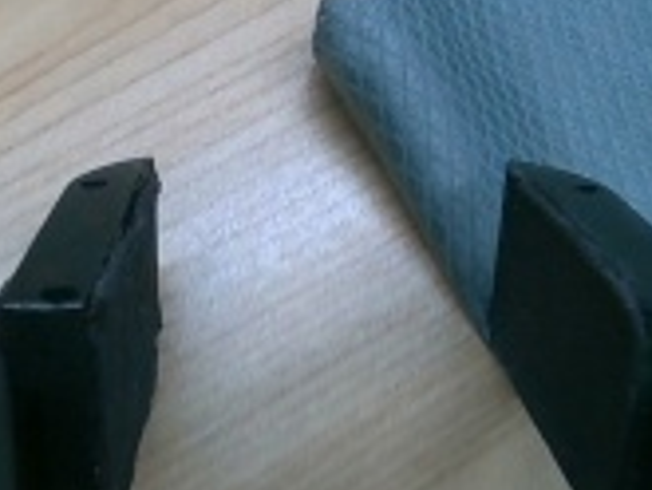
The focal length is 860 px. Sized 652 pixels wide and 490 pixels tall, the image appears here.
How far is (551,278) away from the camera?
0.277ft

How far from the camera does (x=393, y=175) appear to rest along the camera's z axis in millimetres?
114

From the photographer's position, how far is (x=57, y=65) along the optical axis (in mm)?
124

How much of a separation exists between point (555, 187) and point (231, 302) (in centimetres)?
4.4

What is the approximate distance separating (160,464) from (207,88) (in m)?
0.054

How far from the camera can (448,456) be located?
10.6 cm

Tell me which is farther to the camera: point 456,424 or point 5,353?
point 456,424

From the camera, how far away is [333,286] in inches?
4.48

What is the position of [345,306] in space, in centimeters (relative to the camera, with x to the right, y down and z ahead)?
(0.2, 0.8, 11.3)

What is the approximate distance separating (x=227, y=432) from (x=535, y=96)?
56 millimetres

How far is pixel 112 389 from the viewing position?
74 mm

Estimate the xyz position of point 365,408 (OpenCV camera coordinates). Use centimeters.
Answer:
(0.4, 2.0, 10.8)

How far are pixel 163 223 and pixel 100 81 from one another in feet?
0.084

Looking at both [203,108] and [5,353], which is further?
[203,108]

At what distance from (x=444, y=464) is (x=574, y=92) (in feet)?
0.159

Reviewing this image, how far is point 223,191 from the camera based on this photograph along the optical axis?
0.118 m

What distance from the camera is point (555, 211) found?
8.4 centimetres

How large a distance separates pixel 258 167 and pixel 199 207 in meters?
0.010

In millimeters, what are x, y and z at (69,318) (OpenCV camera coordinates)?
(-21, 6, 68)

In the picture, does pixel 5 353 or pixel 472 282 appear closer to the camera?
pixel 5 353

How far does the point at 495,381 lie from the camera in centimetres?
11.1
